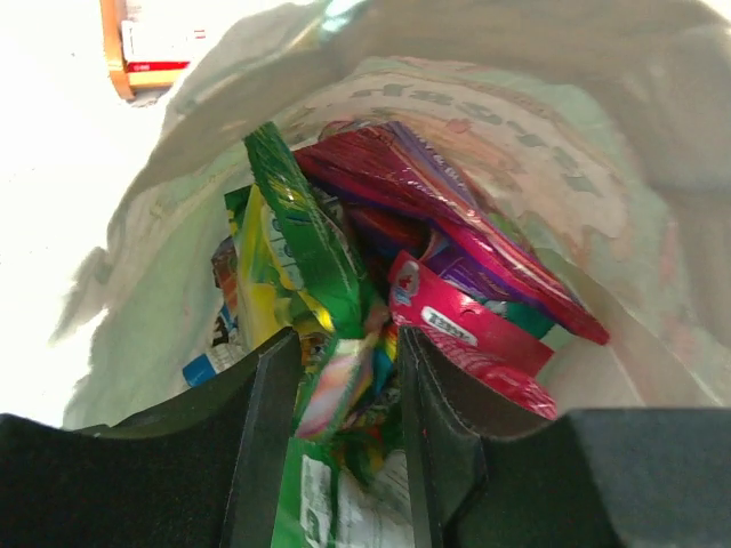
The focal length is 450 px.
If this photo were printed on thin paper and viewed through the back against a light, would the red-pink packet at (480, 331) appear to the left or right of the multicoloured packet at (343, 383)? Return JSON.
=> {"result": "left"}
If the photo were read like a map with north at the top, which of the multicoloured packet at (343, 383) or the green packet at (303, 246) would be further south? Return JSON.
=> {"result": "the multicoloured packet"}
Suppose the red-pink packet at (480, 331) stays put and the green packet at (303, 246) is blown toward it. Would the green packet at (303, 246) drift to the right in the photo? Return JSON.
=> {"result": "yes"}
